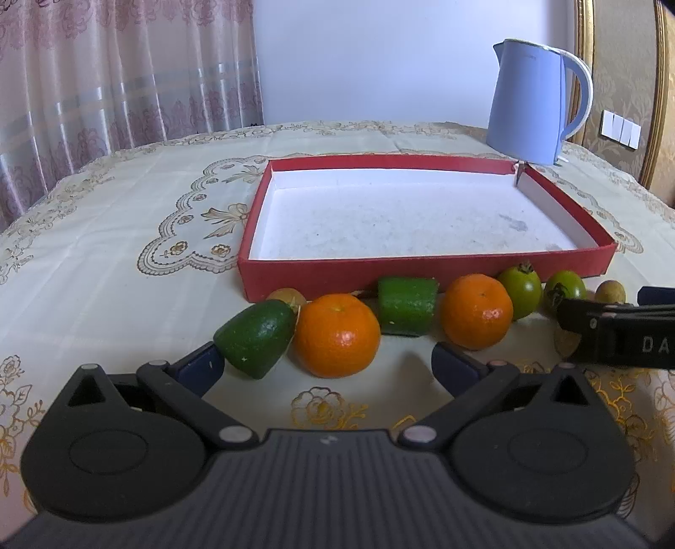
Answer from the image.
> What's the distance from my viewpoint to the red tray @ (422, 271), in centimetres?
18.3
> Find the distance between the green block @ (407, 304) and the camera. Measure in centimetres.
16.3
> The blue kettle @ (533, 97) or the embroidered cream cloth @ (105, 236), farther from camera?
blue kettle
> Between the surface at (231, 430) and the surface at (230, 237), which is at greater depth?
surface at (230, 237)
> Find the distance between the surface at (170, 186) and the camera. Measure in centimetres.
37.3
> In the actual world, the red tray @ (422, 271) is how far from the green block @ (407, 304), in centimetres?
3.0
> is the surface at (200, 245) more distant from the lens than the surface at (352, 61)
No
